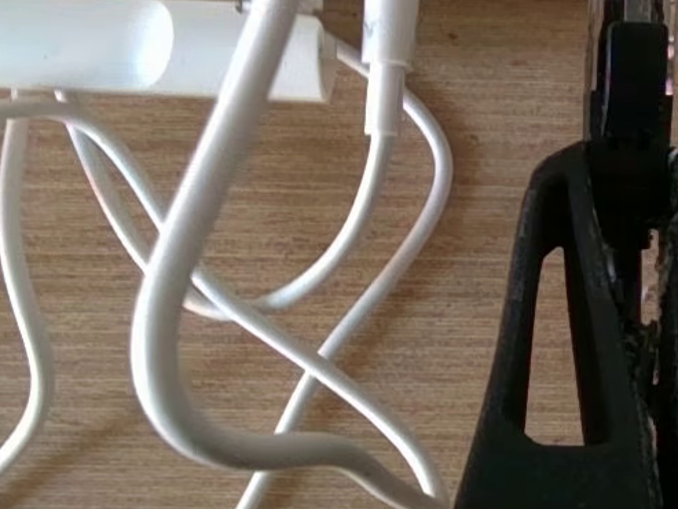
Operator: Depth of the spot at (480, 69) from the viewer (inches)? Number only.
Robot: 6.7
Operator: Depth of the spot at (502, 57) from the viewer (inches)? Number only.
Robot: 6.6
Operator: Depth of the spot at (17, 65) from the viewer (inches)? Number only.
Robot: 6.2
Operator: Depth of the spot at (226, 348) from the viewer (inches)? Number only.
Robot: 7.0
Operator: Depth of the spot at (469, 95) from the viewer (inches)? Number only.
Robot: 6.7
